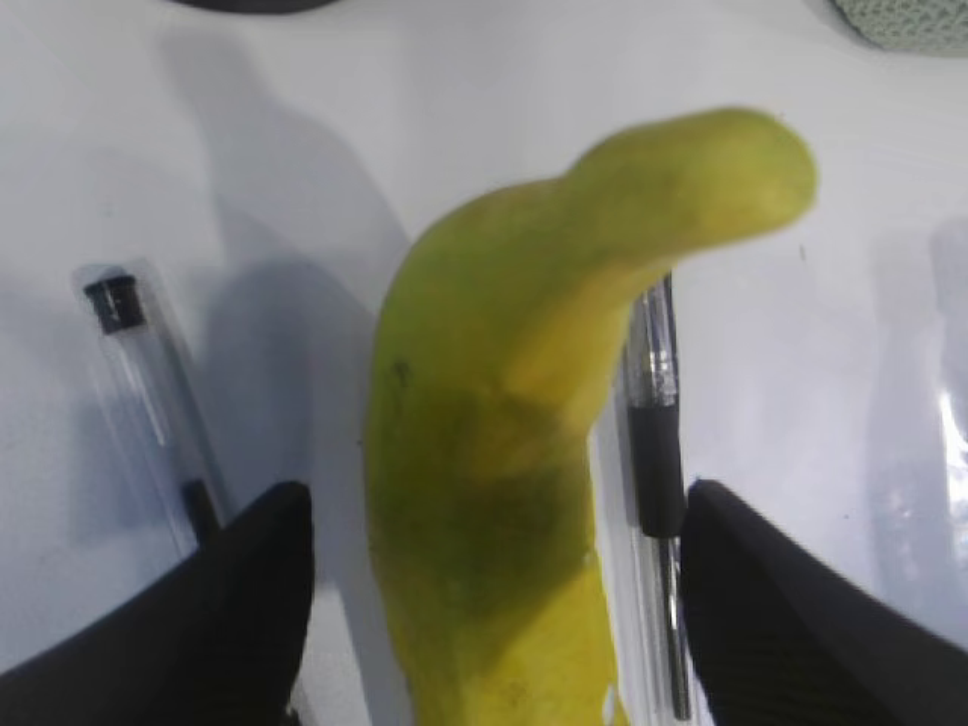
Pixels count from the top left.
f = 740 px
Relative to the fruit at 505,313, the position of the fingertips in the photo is lower.
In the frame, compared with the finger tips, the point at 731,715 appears lower.
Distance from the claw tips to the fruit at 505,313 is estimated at 49 mm.
